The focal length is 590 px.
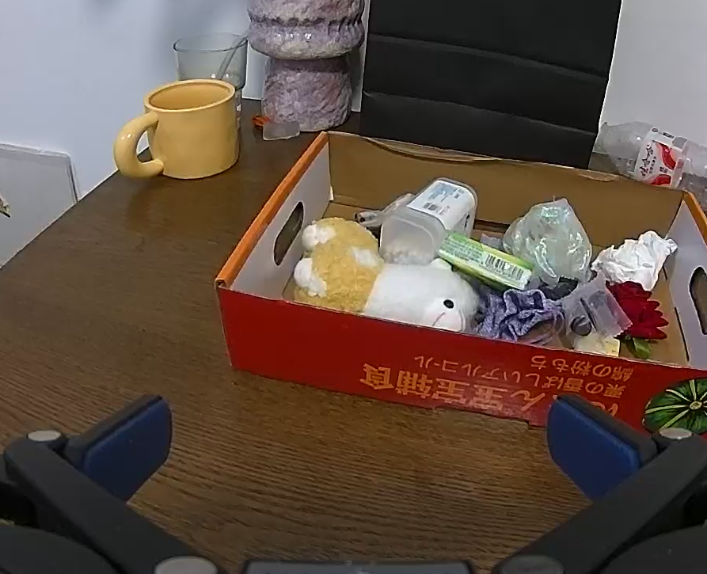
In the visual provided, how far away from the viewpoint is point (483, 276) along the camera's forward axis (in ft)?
1.254

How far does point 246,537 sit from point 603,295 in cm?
28.0

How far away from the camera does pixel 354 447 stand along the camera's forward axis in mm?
334

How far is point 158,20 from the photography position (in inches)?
30.05

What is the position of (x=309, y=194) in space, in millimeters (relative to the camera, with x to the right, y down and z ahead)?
(-35, -75, 476)

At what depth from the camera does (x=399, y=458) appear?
32.8cm

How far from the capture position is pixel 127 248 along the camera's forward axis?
48.4cm

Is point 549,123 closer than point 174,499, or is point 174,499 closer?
point 174,499

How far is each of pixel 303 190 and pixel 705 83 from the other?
50.9 cm

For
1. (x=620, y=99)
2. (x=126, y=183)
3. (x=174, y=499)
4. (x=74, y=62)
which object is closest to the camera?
(x=174, y=499)

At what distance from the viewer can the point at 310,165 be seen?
46.7 cm

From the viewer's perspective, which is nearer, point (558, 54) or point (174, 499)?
point (174, 499)

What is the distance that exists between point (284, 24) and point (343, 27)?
64mm

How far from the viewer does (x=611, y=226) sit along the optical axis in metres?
0.487

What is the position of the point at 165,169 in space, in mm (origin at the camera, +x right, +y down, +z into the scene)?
(-194, -120, 579)

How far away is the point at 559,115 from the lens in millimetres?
565

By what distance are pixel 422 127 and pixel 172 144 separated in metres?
0.262
